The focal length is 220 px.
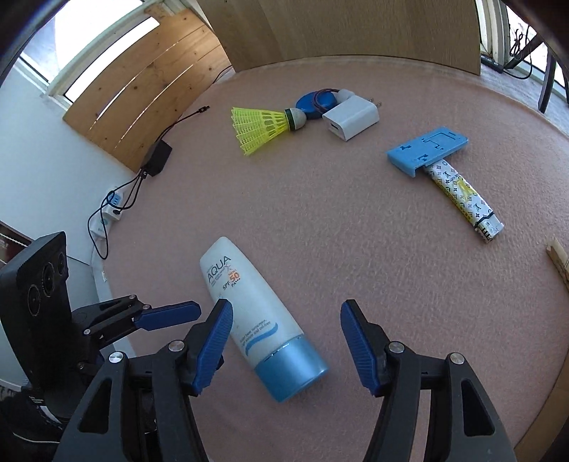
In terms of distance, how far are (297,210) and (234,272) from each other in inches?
3.02

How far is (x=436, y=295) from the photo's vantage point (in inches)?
4.72

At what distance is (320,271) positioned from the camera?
0.535 ft

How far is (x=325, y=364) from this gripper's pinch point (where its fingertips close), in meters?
0.052

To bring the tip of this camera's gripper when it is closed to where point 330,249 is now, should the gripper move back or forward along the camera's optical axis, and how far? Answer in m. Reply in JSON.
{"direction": "forward", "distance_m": 0.036}

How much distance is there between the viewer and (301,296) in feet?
0.533

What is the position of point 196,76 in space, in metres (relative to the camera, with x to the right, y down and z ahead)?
(-0.245, -0.466, 0.430)

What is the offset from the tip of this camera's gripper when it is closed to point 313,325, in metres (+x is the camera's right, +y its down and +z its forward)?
(0.019, 0.020, 0.021)

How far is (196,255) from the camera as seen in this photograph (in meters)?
0.229

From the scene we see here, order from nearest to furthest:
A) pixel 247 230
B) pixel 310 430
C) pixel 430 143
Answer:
pixel 310 430
pixel 430 143
pixel 247 230

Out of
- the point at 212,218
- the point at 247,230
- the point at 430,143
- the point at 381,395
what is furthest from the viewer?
the point at 212,218

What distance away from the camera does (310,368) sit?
12.0cm

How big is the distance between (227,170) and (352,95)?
17.6 cm

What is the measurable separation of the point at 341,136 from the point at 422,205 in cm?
10.9

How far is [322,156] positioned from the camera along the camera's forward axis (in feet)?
0.667

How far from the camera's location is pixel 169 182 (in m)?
0.327

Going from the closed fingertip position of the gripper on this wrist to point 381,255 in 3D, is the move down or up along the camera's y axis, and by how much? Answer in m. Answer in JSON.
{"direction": "up", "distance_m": 0.031}

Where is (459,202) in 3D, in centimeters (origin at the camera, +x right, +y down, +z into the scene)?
(13.0, -3.4, 12.5)

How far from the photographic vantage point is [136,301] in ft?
0.500

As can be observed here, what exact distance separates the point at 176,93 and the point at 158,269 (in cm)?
47.5

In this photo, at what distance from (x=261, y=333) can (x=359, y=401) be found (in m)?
0.083

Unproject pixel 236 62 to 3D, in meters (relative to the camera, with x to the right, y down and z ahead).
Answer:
(-0.127, -0.474, 0.403)

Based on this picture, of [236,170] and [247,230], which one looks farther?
[236,170]

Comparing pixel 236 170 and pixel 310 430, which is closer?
pixel 310 430

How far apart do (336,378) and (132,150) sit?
1.940 feet

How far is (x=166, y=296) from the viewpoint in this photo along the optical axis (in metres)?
0.229
